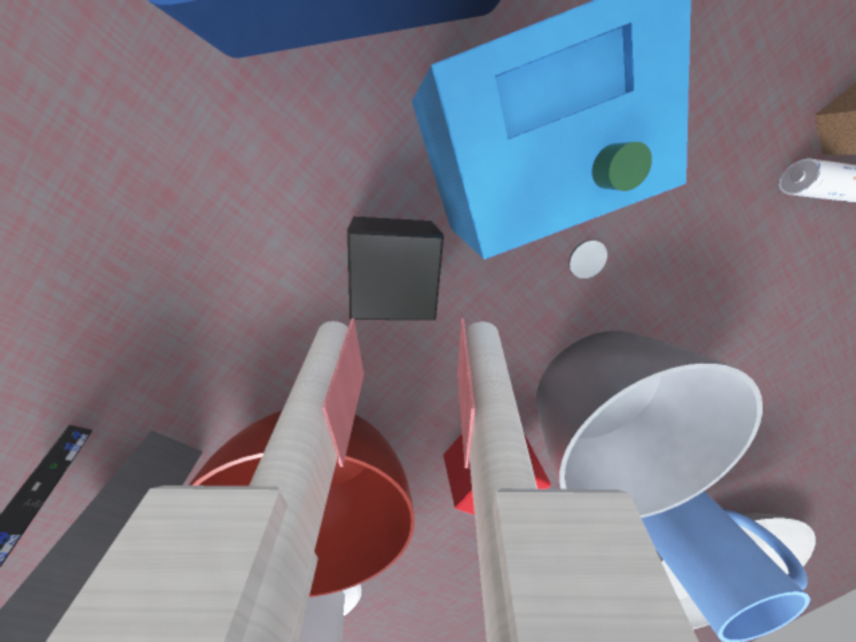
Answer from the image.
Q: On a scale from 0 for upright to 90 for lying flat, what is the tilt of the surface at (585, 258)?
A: About 90°
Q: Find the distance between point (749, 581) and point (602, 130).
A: About 0.314 m
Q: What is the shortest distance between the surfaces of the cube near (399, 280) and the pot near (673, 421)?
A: About 0.091 m
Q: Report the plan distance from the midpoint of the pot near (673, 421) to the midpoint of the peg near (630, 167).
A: About 0.162 m
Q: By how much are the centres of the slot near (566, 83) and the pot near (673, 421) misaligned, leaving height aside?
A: About 0.191 m
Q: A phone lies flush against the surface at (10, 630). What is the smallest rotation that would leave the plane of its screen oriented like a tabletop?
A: About 90°
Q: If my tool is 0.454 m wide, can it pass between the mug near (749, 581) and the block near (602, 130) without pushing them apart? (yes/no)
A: No
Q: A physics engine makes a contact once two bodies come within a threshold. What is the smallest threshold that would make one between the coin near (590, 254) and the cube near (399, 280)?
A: About 0.084 m
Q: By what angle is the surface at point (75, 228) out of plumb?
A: About 90°
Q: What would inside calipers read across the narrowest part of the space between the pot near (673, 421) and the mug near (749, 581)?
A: About 0.082 m
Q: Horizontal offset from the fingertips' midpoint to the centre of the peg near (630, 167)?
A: About 0.086 m
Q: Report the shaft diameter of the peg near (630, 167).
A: About 0.014 m
